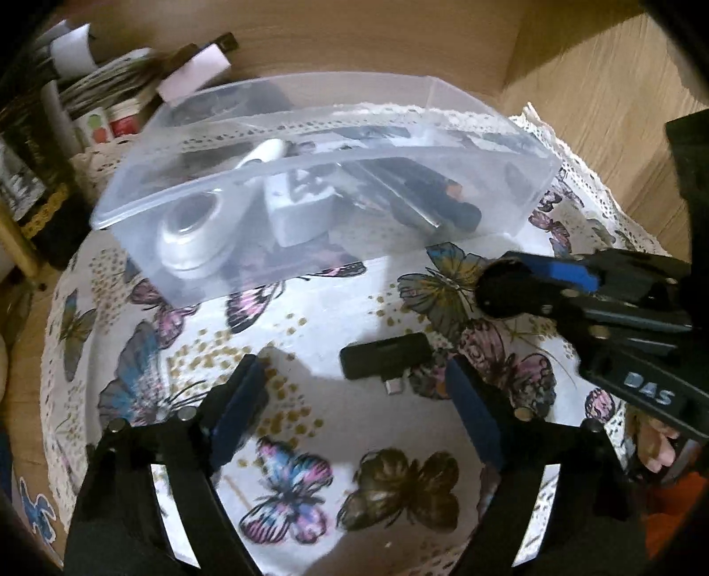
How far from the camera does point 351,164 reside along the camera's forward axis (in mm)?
95

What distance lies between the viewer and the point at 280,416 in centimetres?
10.8

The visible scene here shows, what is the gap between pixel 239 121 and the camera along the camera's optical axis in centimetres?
20.6

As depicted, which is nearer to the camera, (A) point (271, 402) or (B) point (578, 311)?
(B) point (578, 311)

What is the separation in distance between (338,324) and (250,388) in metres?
0.06

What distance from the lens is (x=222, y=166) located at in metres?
0.21

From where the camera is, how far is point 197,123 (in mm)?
181

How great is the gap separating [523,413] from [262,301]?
5.05 inches

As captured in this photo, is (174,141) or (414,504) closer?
(414,504)

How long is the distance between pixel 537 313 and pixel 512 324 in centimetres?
5.0

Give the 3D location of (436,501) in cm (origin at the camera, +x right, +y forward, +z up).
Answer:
(3.7, 9.0, -9.7)

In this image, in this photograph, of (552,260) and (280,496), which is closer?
(280,496)

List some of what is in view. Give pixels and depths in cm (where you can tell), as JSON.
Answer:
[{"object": "clear plastic box", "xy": [186, 284]}, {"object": "plug", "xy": [386, 360], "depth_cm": 12.4}]

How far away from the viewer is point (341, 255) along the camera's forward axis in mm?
147

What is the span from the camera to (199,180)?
0.08 metres

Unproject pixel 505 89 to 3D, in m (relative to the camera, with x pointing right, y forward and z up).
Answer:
(0.266, 0.332, 0.349)

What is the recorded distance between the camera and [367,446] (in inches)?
4.10

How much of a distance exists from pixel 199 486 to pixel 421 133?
1.112ft
